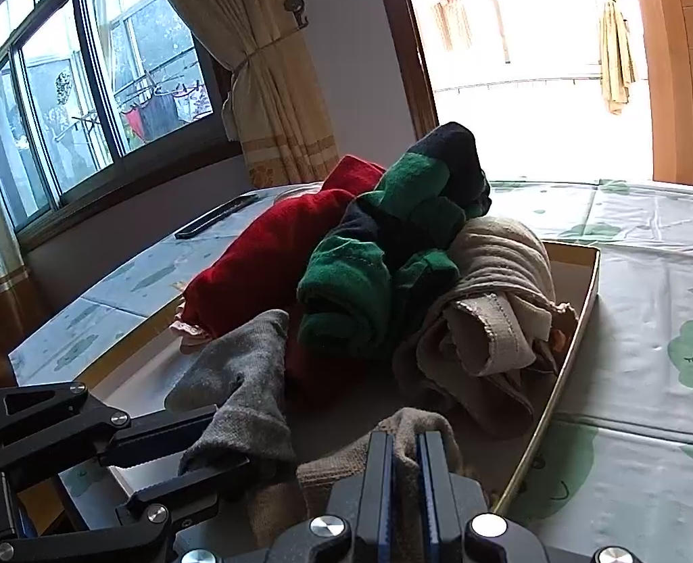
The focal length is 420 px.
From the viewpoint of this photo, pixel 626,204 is 35 centimetres away.
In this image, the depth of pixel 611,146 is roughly 213 centimetres.
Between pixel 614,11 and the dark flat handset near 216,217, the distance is 252 centimetres.
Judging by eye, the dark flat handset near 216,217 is 74 centimetres from the camera.
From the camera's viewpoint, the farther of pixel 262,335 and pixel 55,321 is pixel 55,321.
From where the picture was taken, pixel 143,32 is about 125 centimetres away.
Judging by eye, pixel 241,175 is 127 centimetres from the camera.
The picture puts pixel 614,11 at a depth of 171 centimetres.
